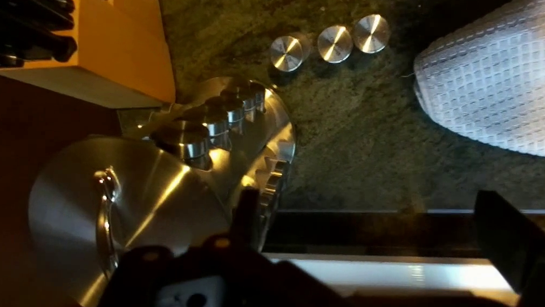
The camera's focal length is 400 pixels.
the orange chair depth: not in the image
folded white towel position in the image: (525, 74)
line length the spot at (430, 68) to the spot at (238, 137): 26.3 cm
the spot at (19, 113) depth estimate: 49.2 cm
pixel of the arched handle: (104, 227)
